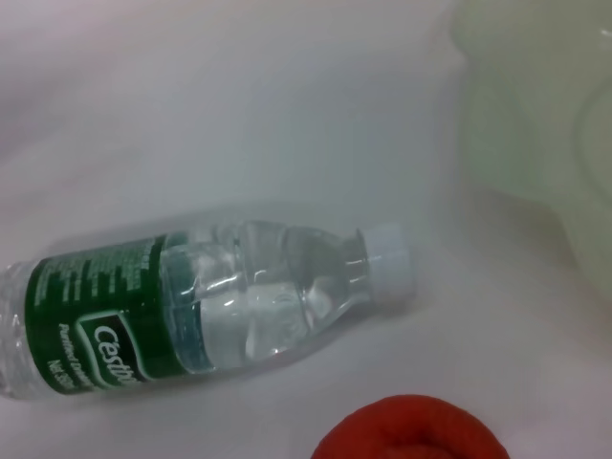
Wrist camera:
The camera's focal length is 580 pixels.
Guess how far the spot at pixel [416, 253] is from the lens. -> around 10.5 inches
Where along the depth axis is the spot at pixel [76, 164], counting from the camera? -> around 12.6 inches
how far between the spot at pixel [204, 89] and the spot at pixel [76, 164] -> around 3.2 inches
